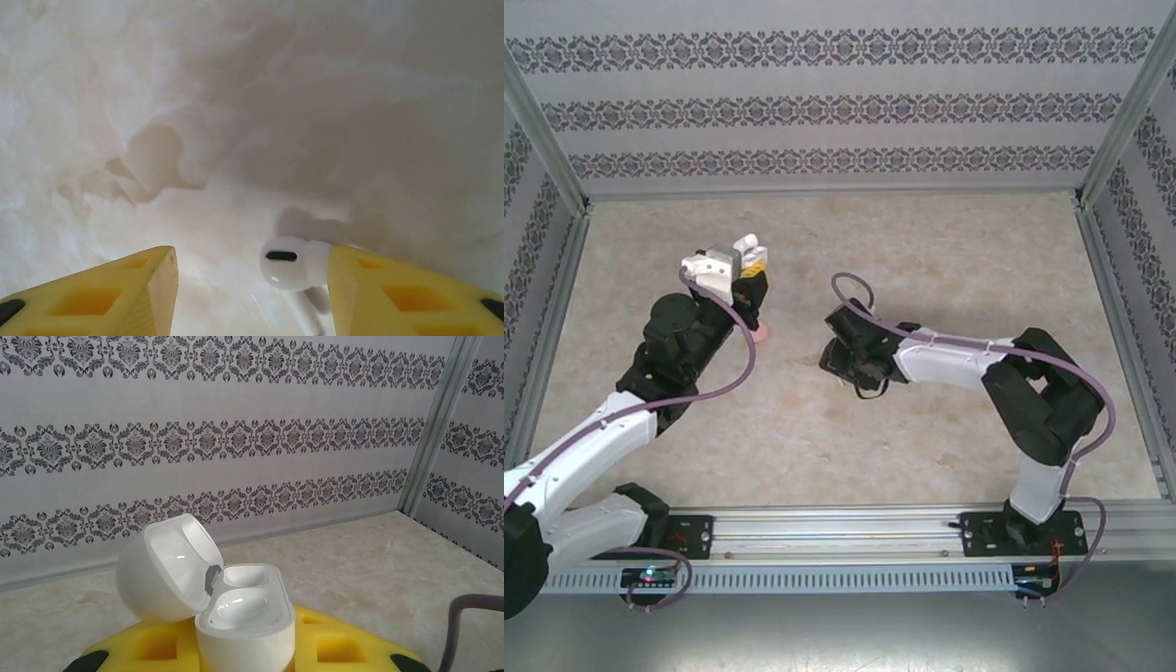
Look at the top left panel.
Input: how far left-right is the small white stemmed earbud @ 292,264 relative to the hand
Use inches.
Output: right 0.5 inches
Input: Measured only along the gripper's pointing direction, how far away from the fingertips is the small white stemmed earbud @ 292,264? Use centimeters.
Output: about 0.9 centimeters
